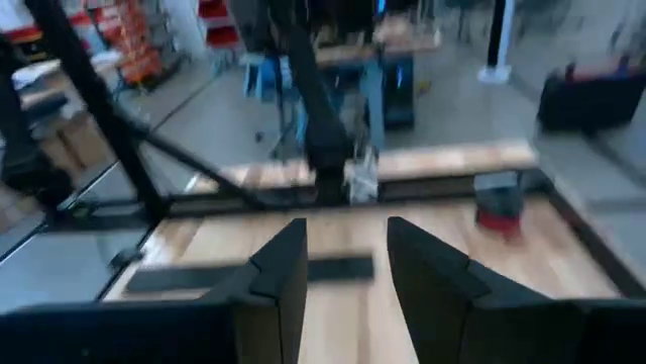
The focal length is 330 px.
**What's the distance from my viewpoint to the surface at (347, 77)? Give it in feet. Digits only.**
6.6

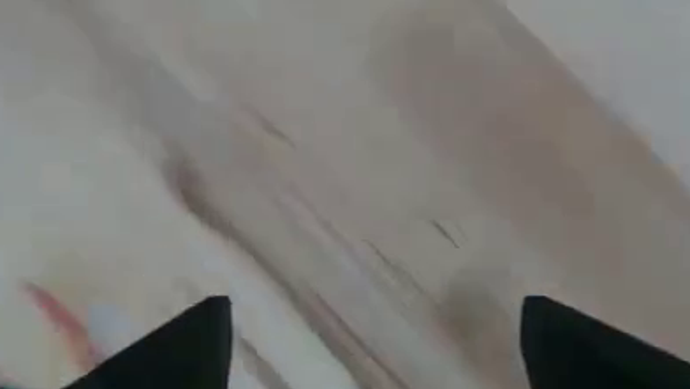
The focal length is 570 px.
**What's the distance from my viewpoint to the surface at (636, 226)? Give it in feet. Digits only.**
0.6

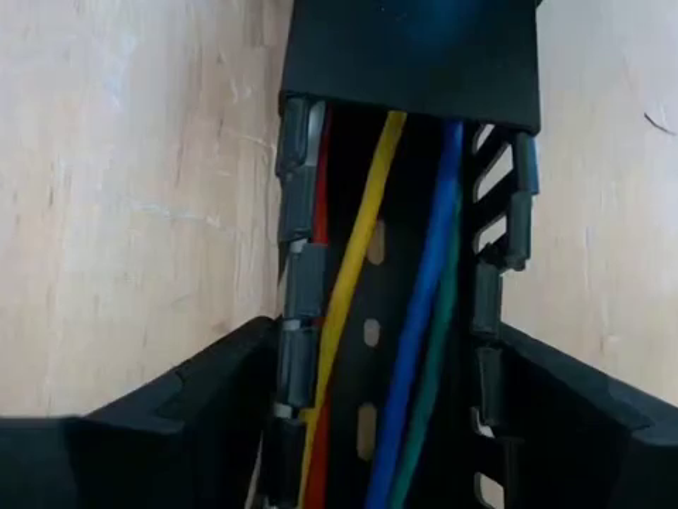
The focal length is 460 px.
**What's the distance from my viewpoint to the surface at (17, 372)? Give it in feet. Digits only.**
0.3

